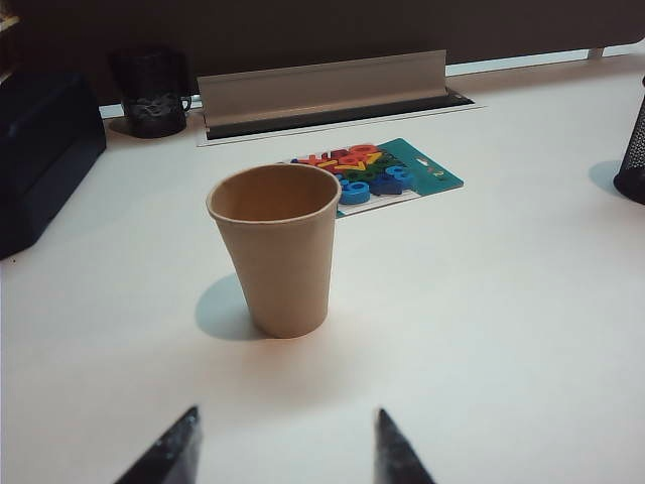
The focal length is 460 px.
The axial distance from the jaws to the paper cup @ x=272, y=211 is 210 mm.
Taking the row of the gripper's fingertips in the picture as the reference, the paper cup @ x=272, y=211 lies above it.
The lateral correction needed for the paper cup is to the left.
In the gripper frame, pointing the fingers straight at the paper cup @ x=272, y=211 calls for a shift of 32 mm left and 49 mm down.
